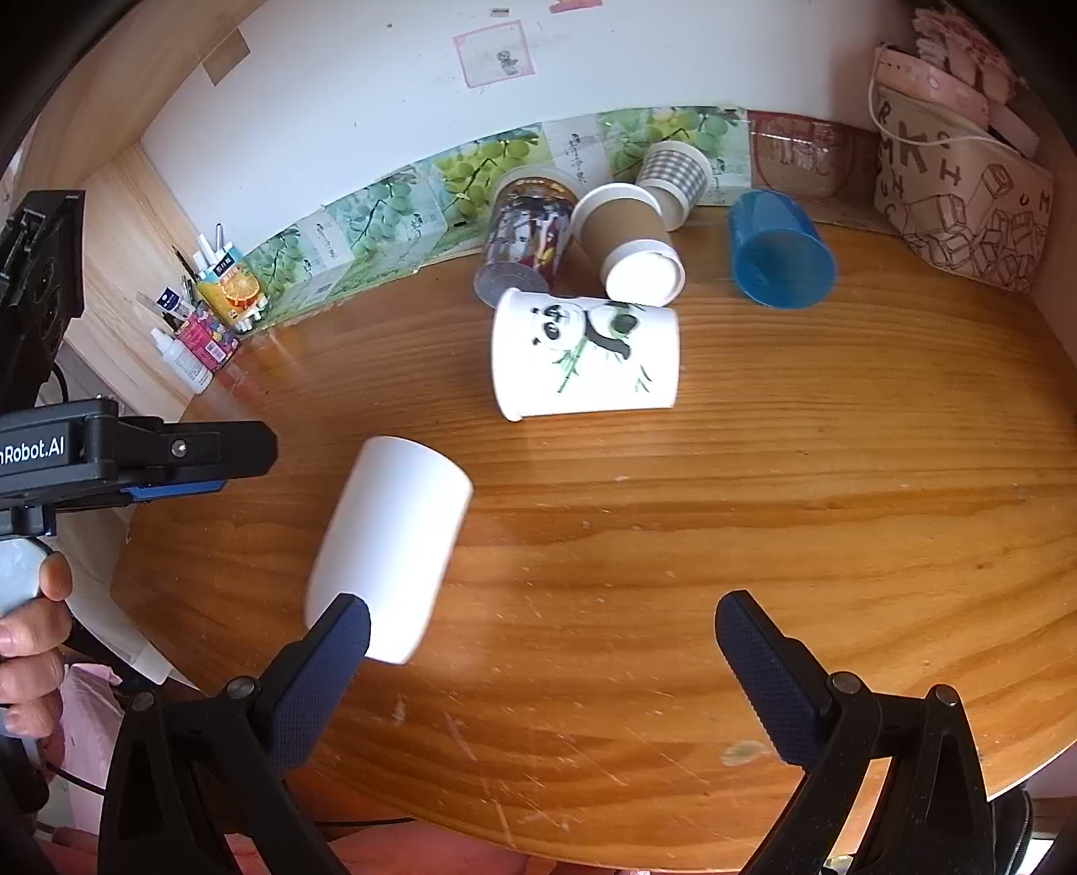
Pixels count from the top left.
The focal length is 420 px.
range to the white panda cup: 181 millimeters
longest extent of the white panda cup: 86 millimeters
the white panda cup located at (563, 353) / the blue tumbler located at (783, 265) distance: 192 millimeters
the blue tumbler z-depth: 231 millimeters
